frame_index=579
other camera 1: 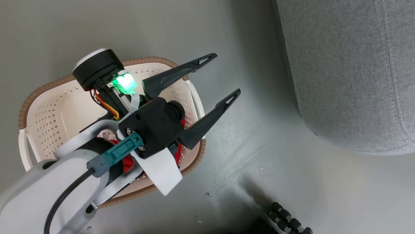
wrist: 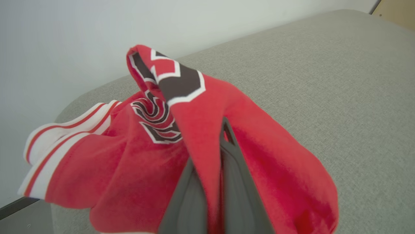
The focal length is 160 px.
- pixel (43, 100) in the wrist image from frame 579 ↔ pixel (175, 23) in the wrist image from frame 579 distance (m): 0.317
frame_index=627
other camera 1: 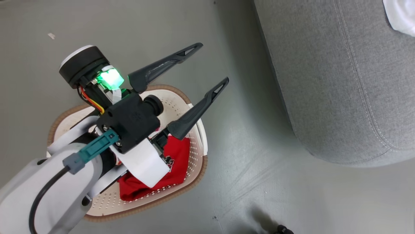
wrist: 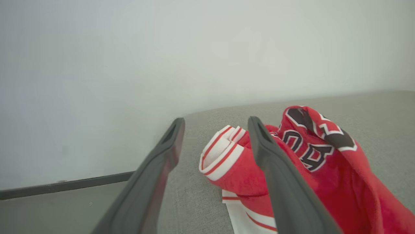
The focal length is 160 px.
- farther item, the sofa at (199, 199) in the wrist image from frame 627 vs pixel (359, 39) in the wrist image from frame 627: pixel (359, 39) in the wrist image from frame 627
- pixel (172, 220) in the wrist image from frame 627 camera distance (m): 0.184
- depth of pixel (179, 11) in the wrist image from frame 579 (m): 0.320
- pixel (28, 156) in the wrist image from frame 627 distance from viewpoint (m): 0.429
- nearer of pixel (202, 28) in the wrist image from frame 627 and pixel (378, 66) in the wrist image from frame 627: pixel (202, 28) in the wrist image from frame 627
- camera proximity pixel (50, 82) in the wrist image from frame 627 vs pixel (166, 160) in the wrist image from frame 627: pixel (166, 160) in the wrist image from frame 627
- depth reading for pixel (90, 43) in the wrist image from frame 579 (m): 0.286
